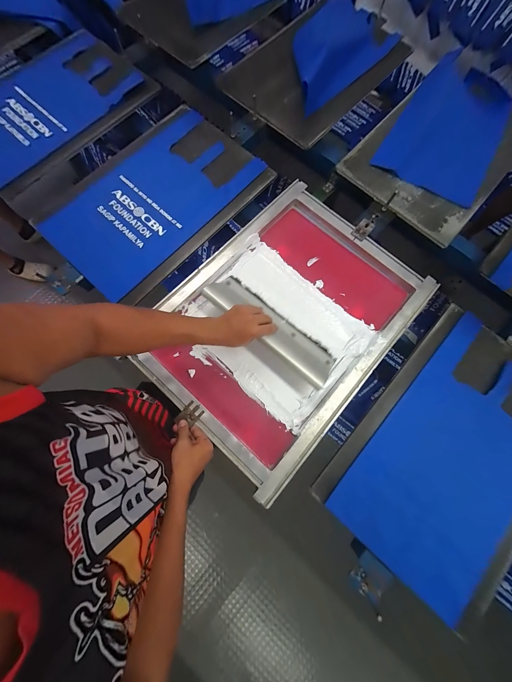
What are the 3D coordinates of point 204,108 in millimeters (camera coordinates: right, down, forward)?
(-198, -901, 897)

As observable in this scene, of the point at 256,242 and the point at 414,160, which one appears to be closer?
the point at 256,242

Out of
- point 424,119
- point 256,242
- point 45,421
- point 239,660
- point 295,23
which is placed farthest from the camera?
point 239,660

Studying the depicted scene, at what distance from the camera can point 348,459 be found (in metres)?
0.52

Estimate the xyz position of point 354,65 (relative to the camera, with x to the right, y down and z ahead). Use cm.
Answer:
(32.2, -89.9, 75.7)

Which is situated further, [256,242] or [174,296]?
[256,242]

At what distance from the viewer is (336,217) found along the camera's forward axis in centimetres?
65.1

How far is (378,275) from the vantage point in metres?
0.61

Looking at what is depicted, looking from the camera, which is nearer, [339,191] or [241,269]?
[241,269]

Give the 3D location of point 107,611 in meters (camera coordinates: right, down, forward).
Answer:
(-0.127, 0.230, 0.198)

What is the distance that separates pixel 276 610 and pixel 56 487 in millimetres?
1563

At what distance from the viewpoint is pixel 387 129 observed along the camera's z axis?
0.73 metres

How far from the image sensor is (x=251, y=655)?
3.649 feet

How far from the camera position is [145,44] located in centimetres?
83.0

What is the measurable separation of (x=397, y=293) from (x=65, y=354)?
2.278ft

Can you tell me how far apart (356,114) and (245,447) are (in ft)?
8.46

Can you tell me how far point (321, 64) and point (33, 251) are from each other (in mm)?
1934

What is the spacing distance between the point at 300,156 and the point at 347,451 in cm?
101.1

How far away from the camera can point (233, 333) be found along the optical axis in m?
0.46

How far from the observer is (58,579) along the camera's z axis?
0.18m

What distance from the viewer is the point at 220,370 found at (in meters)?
0.55

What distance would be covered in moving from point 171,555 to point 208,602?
1.25 metres

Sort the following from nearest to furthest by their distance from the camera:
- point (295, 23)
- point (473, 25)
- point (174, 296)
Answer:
point (174, 296) < point (295, 23) < point (473, 25)
